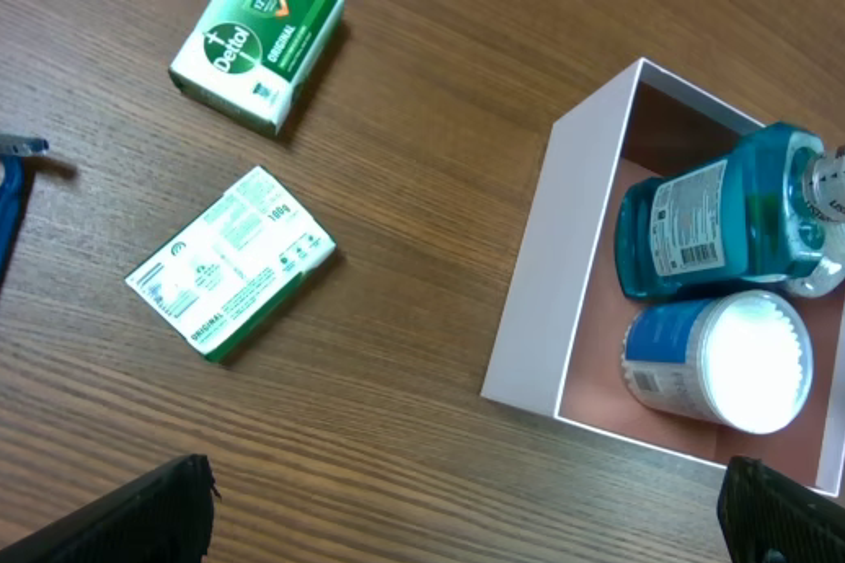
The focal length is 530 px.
Q1. Which is closer, the blue razor seen at (13, 147) or the bottle seen at (723, 222), to the gripper fingertips?
A1. the bottle

